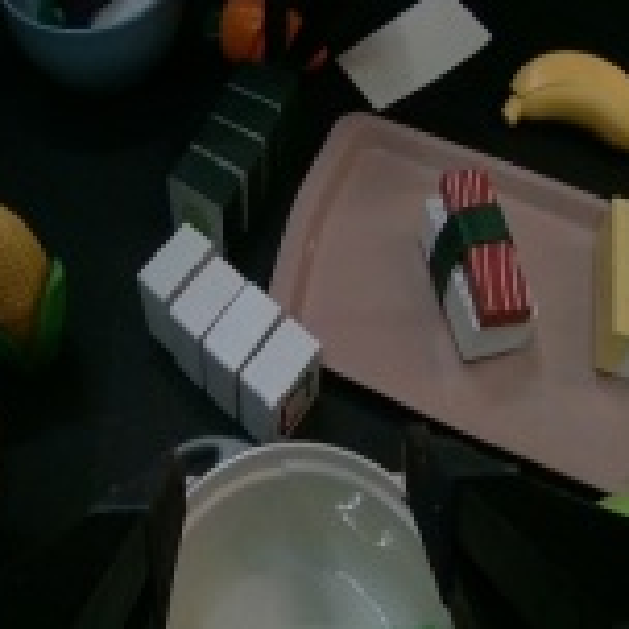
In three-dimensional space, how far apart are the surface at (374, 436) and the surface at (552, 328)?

I'd say 11.3cm.

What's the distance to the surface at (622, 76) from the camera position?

That's 42.6cm.

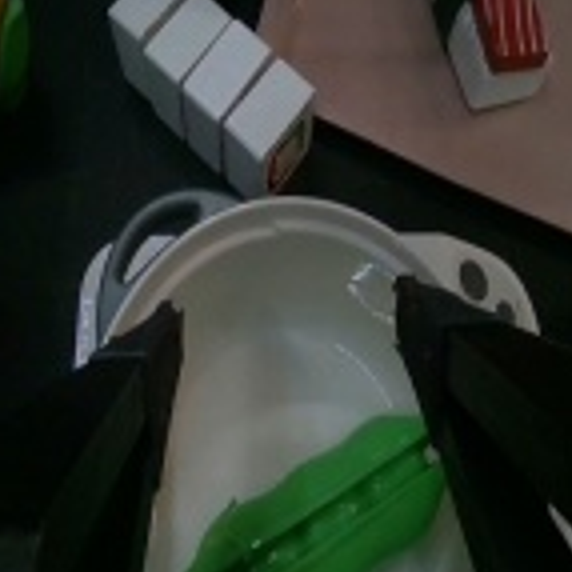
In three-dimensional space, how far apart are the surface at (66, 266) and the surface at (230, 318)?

I'd say 10.5cm.

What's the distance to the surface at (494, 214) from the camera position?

That's 29.1cm.

